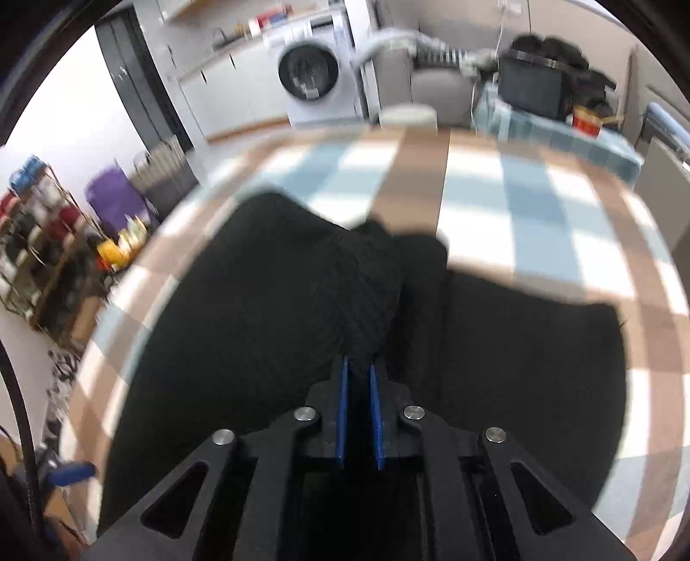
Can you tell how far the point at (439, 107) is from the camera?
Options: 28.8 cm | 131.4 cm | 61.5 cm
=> 131.4 cm
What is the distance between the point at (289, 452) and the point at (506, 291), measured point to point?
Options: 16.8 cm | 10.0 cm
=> 16.8 cm
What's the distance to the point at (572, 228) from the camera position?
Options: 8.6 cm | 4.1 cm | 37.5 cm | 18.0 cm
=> 18.0 cm
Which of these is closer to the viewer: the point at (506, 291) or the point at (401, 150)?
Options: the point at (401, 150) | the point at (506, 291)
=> the point at (506, 291)
